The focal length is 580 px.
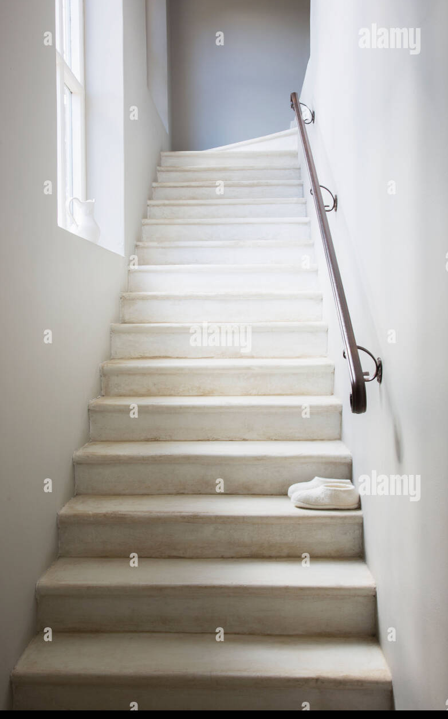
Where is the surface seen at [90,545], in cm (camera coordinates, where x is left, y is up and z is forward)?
(50, -70, 216)

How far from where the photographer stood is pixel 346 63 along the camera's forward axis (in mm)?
2346

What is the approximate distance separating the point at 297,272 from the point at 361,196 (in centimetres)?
127

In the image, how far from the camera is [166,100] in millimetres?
5899

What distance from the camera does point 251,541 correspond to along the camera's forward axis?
2117mm

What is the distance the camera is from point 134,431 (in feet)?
8.45

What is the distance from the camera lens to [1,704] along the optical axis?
1.64 meters

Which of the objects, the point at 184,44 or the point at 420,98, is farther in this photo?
the point at 184,44

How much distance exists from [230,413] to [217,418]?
0.06 meters

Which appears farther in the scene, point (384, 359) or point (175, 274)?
point (175, 274)

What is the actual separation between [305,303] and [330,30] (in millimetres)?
1326

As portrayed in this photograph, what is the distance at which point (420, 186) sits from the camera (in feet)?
4.69

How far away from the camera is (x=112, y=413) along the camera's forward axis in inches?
101

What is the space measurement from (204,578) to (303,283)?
6.25 ft

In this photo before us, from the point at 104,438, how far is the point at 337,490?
1071 mm

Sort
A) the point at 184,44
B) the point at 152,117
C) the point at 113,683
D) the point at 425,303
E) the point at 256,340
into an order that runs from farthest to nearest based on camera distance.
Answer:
1. the point at 184,44
2. the point at 152,117
3. the point at 256,340
4. the point at 113,683
5. the point at 425,303

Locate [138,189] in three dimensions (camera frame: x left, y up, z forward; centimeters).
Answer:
(56, 112, 381)

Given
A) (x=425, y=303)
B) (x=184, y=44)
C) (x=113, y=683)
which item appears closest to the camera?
(x=425, y=303)

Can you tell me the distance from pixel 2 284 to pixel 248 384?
1371mm

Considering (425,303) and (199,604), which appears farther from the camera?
(199,604)

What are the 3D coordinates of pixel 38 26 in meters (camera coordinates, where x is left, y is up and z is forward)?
(0.65, 1.17, 2.03)
